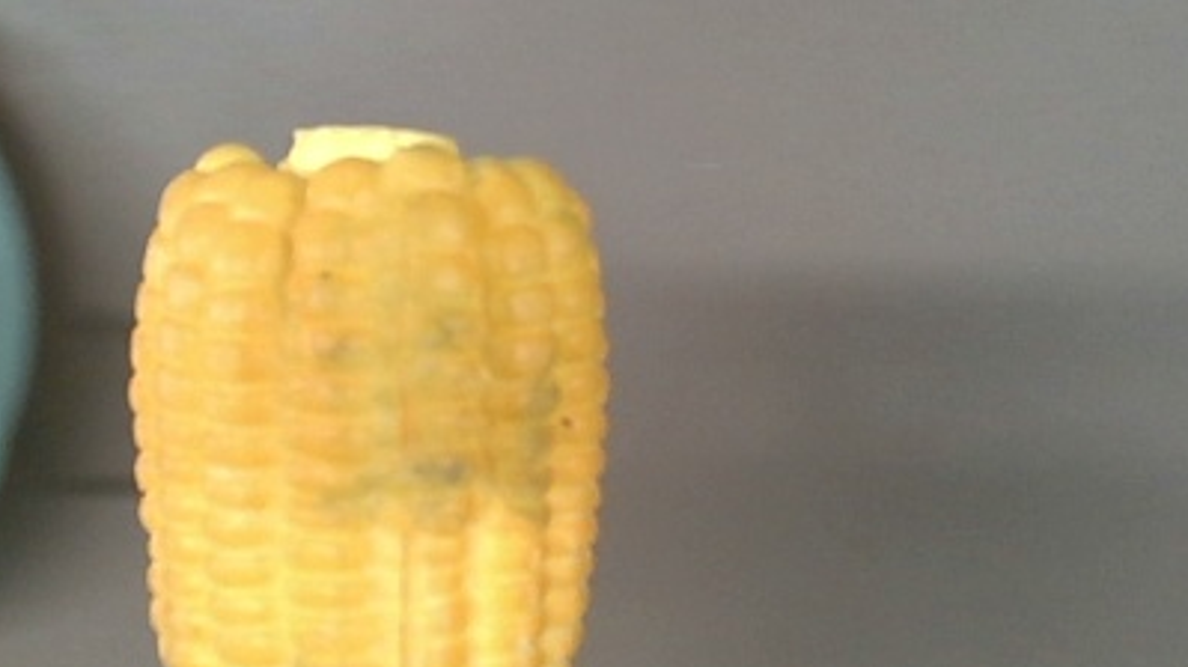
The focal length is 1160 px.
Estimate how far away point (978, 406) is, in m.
0.433
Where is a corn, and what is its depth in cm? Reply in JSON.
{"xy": [373, 343], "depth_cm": 10.9}
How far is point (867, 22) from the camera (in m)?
0.415
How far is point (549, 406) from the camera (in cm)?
11.6
